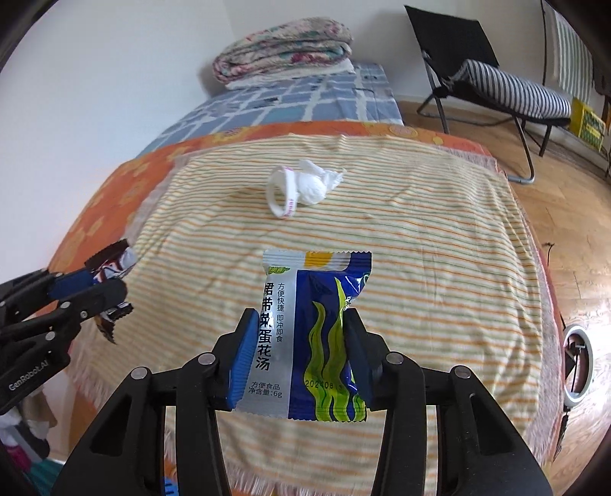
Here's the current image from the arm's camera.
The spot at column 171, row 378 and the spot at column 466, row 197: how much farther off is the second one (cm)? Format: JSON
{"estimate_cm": 18.6}
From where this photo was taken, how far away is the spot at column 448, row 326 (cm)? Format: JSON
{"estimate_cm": 17.4}
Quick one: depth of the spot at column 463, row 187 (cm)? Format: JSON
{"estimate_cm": 26.5}
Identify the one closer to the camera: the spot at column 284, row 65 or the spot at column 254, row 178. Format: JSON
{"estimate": "spot at column 254, row 178"}
